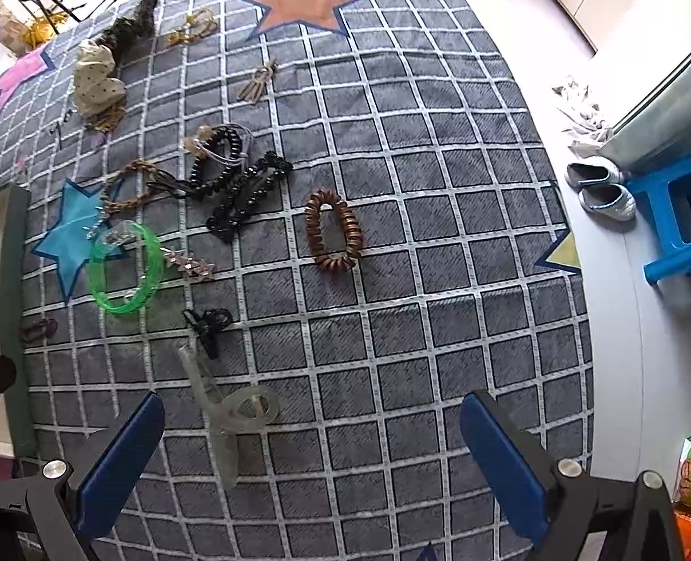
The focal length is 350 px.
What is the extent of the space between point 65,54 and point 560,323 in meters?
0.70

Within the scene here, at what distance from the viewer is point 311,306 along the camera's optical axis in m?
0.25

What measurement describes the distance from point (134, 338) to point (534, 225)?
343 millimetres

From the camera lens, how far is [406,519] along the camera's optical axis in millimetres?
223

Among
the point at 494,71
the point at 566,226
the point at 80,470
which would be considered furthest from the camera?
the point at 494,71

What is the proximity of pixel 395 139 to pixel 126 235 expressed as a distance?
243 mm

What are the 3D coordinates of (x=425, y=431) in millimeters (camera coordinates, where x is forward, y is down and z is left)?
(237, 109, -61)

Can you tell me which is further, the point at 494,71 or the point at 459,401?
the point at 494,71

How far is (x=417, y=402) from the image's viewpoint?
241 millimetres

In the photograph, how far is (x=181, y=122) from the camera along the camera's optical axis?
0.28 meters

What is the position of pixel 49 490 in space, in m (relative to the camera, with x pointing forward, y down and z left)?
(0.049, 0.049, 0.068)

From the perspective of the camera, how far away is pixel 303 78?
287 mm

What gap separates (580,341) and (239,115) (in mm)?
350

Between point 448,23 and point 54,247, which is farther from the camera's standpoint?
point 448,23

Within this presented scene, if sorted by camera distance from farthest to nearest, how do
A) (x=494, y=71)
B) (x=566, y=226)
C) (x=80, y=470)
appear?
1. (x=494, y=71)
2. (x=566, y=226)
3. (x=80, y=470)

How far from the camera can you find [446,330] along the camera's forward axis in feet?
0.82

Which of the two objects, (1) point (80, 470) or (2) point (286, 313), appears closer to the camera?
(1) point (80, 470)

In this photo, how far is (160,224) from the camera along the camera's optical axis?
263 mm

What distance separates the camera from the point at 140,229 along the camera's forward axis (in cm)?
24.1

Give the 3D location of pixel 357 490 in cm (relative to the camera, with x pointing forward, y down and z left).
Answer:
(22.8, 15.5, -1.2)

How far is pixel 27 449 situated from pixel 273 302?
0.988 ft

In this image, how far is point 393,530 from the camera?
22.1 cm

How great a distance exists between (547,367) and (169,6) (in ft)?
1.94
